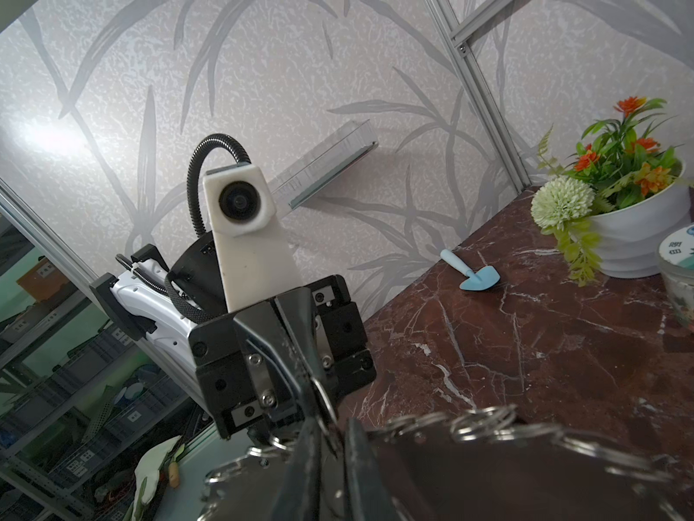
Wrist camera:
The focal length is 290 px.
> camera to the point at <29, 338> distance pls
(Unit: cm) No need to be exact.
166
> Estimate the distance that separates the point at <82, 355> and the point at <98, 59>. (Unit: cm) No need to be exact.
189
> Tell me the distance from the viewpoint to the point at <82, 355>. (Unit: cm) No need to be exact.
174
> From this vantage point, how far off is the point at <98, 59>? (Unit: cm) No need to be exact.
59
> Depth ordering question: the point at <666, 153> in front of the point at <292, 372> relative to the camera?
No.
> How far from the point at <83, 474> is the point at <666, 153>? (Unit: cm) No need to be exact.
301
